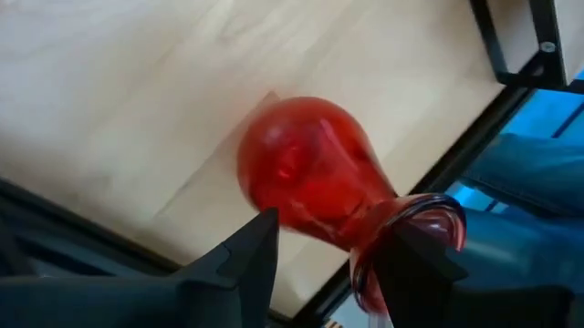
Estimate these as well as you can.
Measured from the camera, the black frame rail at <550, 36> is 7.1 inches away.
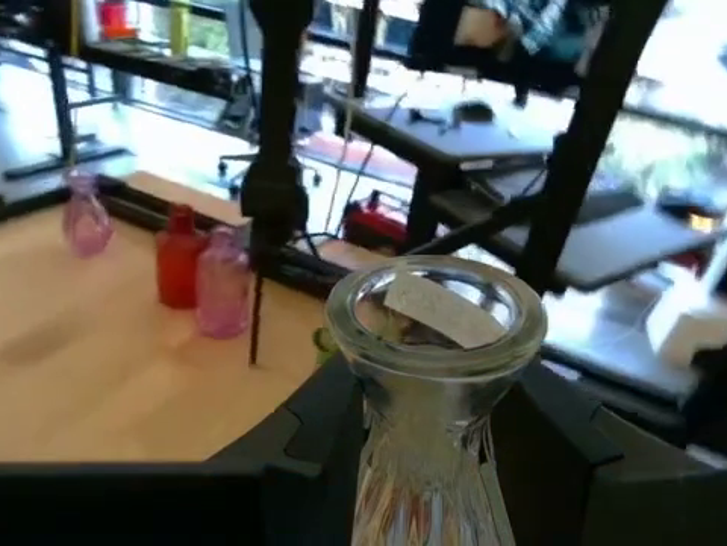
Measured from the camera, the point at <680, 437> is 21.7 inches away.
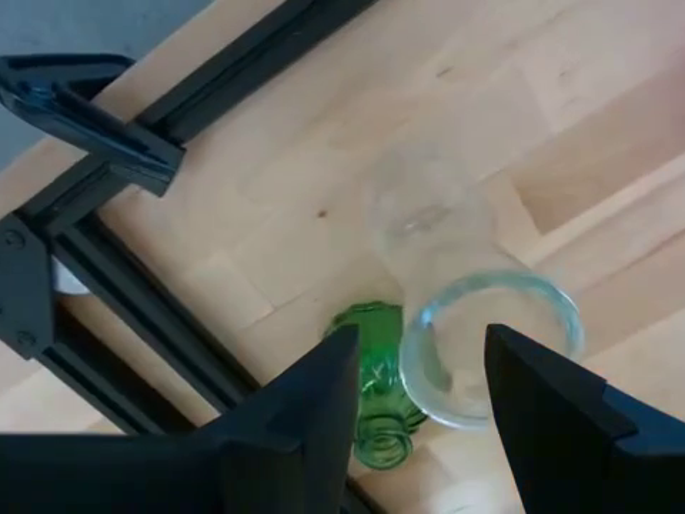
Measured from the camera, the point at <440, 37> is 8.1 inches away.
